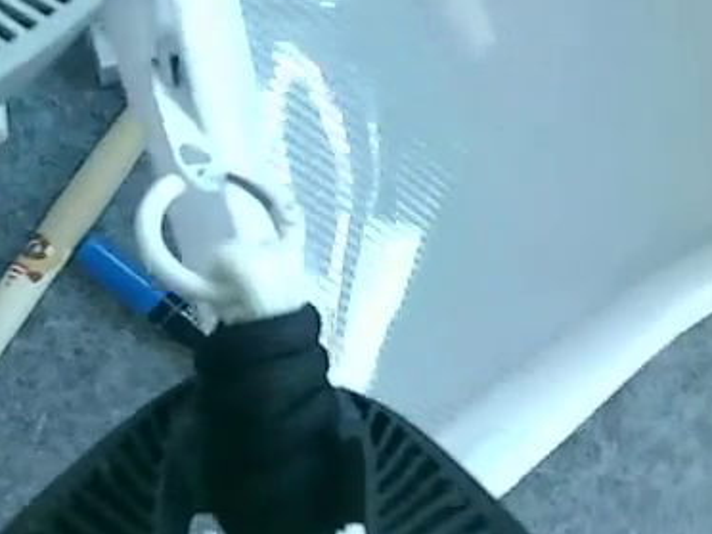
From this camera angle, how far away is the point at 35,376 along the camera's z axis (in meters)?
0.222

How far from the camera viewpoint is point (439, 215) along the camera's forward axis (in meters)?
0.229

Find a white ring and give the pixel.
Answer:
[205,222]

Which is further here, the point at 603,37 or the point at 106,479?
the point at 603,37

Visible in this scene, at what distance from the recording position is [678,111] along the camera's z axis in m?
0.257

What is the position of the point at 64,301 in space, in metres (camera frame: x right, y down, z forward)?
(-0.077, 0.009, 0.226)

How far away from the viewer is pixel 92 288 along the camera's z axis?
0.228 meters

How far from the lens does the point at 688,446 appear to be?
262mm

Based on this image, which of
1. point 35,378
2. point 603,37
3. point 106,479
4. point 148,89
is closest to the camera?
point 106,479

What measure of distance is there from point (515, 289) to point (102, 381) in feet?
0.372

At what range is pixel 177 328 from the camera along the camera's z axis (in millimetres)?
226

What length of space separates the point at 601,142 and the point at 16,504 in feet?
0.606

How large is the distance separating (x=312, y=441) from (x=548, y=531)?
15.8cm

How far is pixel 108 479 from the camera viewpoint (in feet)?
0.329

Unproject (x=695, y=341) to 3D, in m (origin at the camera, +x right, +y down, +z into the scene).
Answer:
(0.103, 0.023, 0.266)

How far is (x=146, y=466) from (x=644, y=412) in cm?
19.2

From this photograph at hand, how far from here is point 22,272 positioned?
0.714 feet

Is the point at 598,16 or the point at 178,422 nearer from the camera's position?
the point at 178,422
